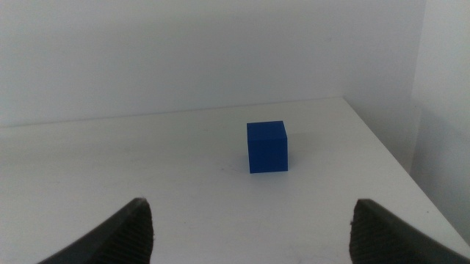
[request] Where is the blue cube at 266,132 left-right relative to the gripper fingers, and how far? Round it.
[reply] From here, 3 centimetres to the right.
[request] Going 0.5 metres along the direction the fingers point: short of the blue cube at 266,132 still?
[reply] nope
